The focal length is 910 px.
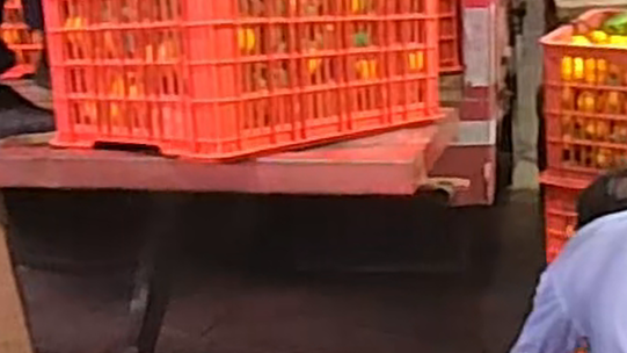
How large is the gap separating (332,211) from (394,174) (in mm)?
1434

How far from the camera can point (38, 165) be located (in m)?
1.115

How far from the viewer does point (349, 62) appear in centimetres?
119.7

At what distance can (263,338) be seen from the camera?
2.486 metres

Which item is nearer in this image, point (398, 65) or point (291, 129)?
point (291, 129)

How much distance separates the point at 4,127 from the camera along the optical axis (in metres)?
1.323

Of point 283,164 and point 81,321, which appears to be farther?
point 81,321

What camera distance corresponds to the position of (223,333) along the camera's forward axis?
2.457m

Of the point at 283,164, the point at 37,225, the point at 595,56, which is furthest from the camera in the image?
the point at 37,225

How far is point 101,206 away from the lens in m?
2.335

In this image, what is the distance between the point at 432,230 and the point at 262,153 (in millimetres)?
1582

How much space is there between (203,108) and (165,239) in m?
1.290

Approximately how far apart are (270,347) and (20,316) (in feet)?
3.844

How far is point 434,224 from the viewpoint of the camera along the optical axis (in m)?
2.567

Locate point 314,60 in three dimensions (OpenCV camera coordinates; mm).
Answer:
(2, -146, 1145)

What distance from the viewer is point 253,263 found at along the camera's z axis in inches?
95.36

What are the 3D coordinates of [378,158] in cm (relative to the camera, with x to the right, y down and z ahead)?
(7.5, -2.1, 104.8)

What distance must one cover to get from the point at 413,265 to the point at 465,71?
1048 millimetres

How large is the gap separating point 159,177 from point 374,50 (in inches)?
14.22

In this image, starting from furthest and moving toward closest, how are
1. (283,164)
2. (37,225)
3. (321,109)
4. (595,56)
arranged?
(37,225)
(595,56)
(321,109)
(283,164)

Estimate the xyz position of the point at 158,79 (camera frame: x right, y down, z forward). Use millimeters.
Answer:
(-183, -115, 1082)

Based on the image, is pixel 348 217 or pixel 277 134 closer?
pixel 277 134

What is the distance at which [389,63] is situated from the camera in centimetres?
126.3
